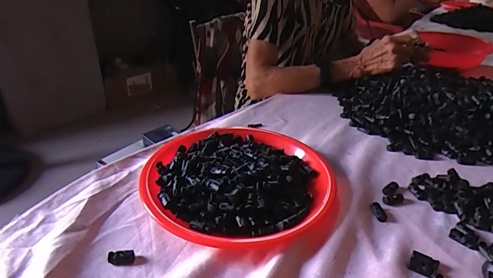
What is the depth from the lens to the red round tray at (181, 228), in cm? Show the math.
Opposite edges: (137, 187), (336, 187)
True size across the view: about 28.3 cm
Size in pixels = 336 - 137 = 199 px
Focal length: about 350 px
Depth = focal length * true size / size in pixels = 350 * 28.3 / 199 = 49.8 cm
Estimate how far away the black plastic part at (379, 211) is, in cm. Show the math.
Opposite edges: (372, 202), (385, 222)
True size across the view: about 3.0 cm
Size in pixels = sqrt((385 - 372)^2 + (222 - 202)^2) = 24 px
Depth = focal length * true size / size in pixels = 350 * 3.0 / 24 = 43.8 cm
